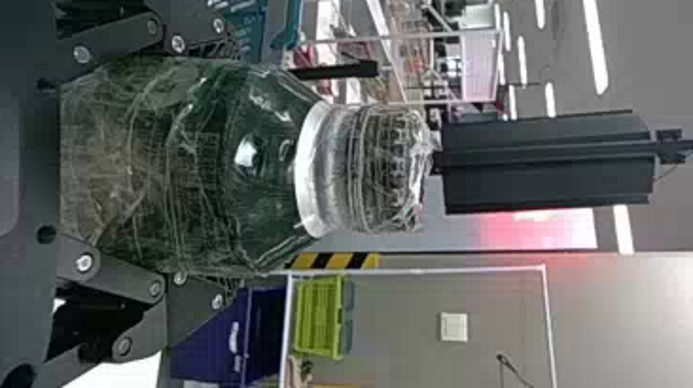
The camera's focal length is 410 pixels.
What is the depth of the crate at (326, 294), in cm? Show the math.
True size ≈ 30.8 cm
Edge pixels: (322, 353), (328, 278)
Size in the image = sqrt((328 - 322)^2 + (353 - 278)^2) = 75 px
Depth = focal length * true size / size in the image = 410 * 30.8 / 75 = 168.4 cm
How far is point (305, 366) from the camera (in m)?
1.826
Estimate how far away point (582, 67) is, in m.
4.912
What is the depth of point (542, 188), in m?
1.424
